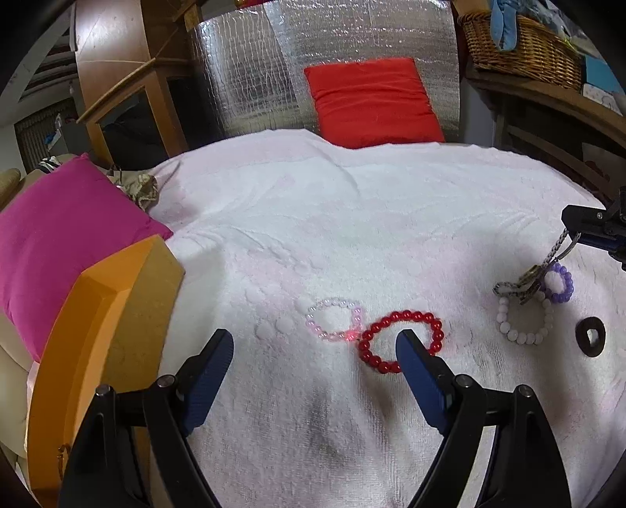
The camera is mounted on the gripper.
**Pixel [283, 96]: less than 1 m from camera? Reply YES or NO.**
YES.

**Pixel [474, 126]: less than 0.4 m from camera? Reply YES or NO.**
NO.

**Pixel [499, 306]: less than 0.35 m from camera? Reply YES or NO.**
YES.

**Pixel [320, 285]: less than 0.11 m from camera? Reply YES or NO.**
NO.

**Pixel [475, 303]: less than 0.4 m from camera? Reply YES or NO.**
YES.

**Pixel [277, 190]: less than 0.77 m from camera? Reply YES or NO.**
YES.

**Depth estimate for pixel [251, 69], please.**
0.644 m.

